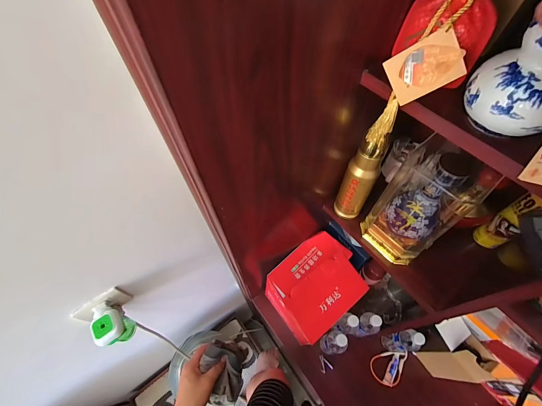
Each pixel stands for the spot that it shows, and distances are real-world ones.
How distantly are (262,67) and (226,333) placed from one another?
117.4cm

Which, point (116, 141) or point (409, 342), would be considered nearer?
point (116, 141)

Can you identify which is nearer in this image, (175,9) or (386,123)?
(175,9)

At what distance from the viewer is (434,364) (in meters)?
0.87

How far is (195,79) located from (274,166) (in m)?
0.21

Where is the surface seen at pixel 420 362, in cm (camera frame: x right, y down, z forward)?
(51.8, 55.5, 89.2)

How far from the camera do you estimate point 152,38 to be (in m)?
0.20

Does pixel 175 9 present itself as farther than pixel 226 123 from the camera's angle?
No

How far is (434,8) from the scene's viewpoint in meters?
0.32

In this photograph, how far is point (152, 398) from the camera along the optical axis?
3.481 ft

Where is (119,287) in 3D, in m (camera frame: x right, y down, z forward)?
(-0.314, 0.176, 0.533)

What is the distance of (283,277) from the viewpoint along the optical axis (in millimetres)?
796

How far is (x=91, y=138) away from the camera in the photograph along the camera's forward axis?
0.29 meters

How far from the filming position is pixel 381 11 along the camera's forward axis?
13.24 inches

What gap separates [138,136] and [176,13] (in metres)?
0.21

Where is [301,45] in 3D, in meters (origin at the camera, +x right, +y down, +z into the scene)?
(0.035, -0.179, 0.293)

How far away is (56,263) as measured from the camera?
1.315ft

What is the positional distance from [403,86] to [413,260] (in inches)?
18.33

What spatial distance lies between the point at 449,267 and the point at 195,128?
2.307ft

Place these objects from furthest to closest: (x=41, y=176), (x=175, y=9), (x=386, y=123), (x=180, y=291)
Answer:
(x=180, y=291) > (x=386, y=123) > (x=41, y=176) > (x=175, y=9)

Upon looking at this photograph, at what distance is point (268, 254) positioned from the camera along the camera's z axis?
0.81 metres

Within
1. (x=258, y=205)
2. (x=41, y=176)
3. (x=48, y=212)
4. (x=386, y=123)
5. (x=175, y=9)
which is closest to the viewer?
(x=175, y=9)

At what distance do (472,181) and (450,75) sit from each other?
0.31 meters
